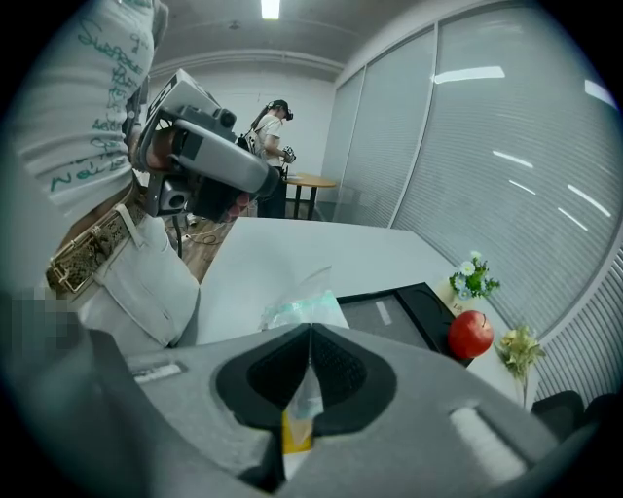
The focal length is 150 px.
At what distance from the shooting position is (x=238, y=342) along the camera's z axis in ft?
0.222

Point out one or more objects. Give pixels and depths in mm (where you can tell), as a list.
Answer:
- clear plastic packet [303,302]
- black box [428,308]: 249 mm
- white bench [293,248]: 474 mm
- red apple [471,333]

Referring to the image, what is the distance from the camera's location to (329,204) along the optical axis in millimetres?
2313

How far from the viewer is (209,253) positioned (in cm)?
139.5

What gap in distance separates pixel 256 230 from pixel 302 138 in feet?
8.465

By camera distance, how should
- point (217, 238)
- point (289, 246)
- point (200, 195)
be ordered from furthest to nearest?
point (217, 238), point (289, 246), point (200, 195)

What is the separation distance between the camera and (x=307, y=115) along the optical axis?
2.040 metres

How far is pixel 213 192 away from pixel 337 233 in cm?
51.8

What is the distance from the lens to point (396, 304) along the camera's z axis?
26.3cm

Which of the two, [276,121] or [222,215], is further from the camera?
[276,121]

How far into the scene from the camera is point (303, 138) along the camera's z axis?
226.0cm

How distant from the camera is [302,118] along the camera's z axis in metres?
2.054

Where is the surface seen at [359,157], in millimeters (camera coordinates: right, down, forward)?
(508, -1035, 1439)

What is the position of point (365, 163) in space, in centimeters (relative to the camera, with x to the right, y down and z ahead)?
(53.3, -89.1, 134.9)

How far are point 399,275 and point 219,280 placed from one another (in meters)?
0.533

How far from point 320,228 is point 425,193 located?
28.78 inches

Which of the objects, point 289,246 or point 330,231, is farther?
point 330,231

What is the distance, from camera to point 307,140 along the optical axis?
229.0 cm
